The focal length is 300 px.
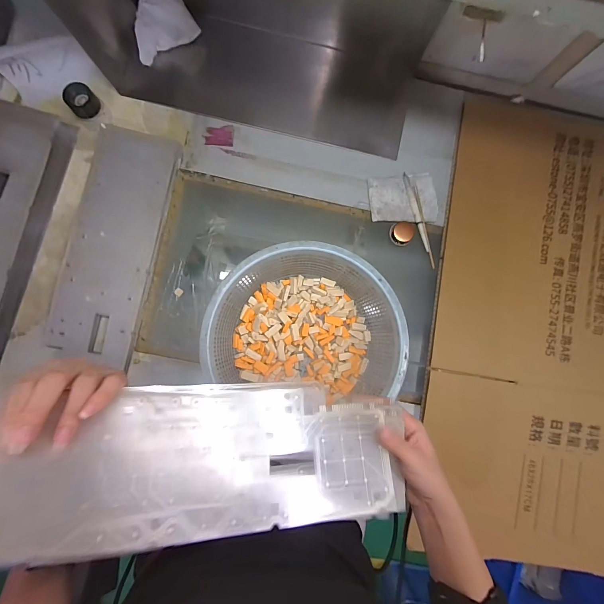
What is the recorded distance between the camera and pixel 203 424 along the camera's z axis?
27.8cm

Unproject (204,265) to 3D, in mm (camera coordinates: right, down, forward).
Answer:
(-153, -58, 476)

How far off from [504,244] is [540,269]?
0.07 metres

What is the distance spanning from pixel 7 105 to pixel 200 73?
10.97 inches

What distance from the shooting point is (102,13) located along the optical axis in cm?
43.6

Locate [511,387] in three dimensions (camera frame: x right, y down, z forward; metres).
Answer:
(0.324, 0.132, 0.468)

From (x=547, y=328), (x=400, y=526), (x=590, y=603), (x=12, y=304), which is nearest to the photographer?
(x=400, y=526)

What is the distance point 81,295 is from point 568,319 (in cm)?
72.9

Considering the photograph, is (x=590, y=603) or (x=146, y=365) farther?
(x=590, y=603)

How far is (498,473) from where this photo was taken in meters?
0.48

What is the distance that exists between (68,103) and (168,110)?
13.2 cm

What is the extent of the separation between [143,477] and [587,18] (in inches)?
16.39

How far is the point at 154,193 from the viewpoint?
460 millimetres

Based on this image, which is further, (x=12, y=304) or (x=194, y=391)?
(x=12, y=304)

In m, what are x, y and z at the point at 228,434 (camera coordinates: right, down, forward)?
(-0.069, 0.124, 0.283)

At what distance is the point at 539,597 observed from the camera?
3.431 feet

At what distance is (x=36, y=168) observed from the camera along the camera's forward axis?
0.42 m

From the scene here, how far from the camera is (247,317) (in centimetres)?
44.9

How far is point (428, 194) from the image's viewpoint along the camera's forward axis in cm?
48.8

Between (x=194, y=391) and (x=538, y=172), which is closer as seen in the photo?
(x=194, y=391)

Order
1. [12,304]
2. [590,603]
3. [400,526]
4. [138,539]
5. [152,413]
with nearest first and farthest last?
[138,539] < [152,413] < [400,526] < [12,304] < [590,603]

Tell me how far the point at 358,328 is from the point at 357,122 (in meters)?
0.35

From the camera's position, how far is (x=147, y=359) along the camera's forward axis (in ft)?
1.50
